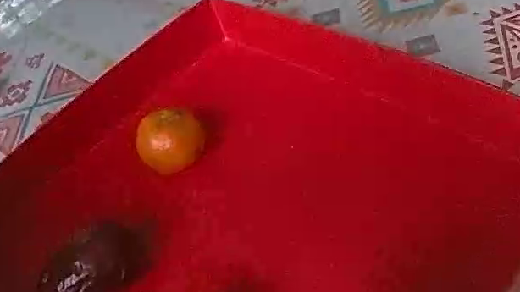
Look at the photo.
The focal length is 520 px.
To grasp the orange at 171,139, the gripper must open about 3 centimetres.
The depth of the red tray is 21 centimetres.
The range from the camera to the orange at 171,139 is 24 centimetres.
